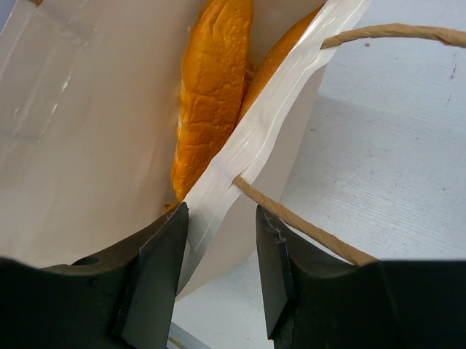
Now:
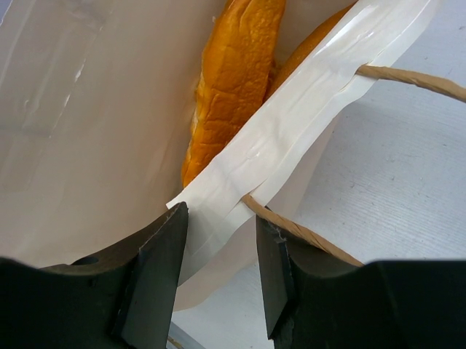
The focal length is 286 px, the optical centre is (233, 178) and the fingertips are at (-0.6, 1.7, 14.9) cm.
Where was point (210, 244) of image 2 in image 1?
[205, 240]
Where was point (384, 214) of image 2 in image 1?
[366, 205]
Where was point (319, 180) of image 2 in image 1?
[303, 177]
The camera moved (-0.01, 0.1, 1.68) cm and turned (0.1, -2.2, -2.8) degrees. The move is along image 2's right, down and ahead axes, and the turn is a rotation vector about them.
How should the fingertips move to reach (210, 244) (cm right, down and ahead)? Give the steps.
In image 1: (205, 240)
Lens distortion: small
Without the rotation = (205, 240) rotated by (-0.1, 2.2, 2.8) degrees = (213, 239)
Parallax in y = 239 - 244 = -5 px, too small to triangulate
Depth ≈ 14.0 cm
Right of the camera = (x - centre x) × depth / focal length = (210 - 233) × 14.0 / 286 = -1.1 cm
Down from the camera = (y - centre y) × depth / focal length = (244 - 178) × 14.0 / 286 = 3.2 cm
From the fingertips = (right, down, depth) - fingertips = (-1.1, 3.2, 14.0) - (-0.6, 1.7, 14.9) = (-0.5, 1.5, -0.9) cm
Would the fingertips close on that exact spot? yes
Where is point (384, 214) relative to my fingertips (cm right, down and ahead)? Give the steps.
In image 1: (366, 205)
Lens distortion: small
Without the rotation = (366, 205) rotated by (-0.1, 2.2, 2.8) degrees = (378, 213)
Parallax in x = 378 - 384 = -6 px, too small to triangulate
Depth ≈ 34.0 cm
Right of the camera ≈ 18.2 cm
Down from the camera ≈ 4.2 cm
From the fingertips = (right, down, depth) - fingertips = (18.2, 4.2, 34.0) - (-0.6, 1.7, 14.9) = (18.8, 2.5, 19.1) cm
Would the fingertips close on that exact spot? no
